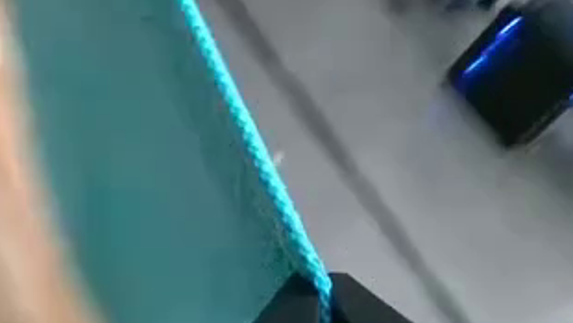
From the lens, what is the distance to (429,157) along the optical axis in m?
2.498

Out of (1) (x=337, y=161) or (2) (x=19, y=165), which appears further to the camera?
(1) (x=337, y=161)

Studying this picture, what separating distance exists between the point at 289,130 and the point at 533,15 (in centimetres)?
136.3

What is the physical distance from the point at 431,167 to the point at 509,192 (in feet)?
1.450

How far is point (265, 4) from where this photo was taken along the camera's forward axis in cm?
261.5

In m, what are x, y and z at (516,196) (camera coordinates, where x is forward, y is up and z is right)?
(2.662, -0.159, 1.012)

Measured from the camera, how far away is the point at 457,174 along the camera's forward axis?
253.0 centimetres

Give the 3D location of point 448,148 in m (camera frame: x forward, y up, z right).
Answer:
(2.629, 0.052, 0.699)

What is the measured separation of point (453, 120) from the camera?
9.239 ft

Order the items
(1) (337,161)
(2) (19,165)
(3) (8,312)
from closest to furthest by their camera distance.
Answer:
(3) (8,312)
(2) (19,165)
(1) (337,161)

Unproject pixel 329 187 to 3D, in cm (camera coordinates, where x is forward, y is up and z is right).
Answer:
(205.3, -9.1, 14.6)

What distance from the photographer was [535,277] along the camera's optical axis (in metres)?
2.332

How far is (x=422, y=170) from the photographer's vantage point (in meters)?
2.414

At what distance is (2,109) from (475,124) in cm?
269.0

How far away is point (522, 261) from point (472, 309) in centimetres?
45.5

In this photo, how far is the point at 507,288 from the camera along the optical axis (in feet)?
7.189

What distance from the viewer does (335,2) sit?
116.56 inches

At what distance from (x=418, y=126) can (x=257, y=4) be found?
34.10 inches

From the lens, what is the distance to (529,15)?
9.046ft

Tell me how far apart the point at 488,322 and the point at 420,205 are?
0.483 meters

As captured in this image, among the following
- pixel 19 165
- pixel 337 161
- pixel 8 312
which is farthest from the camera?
pixel 337 161
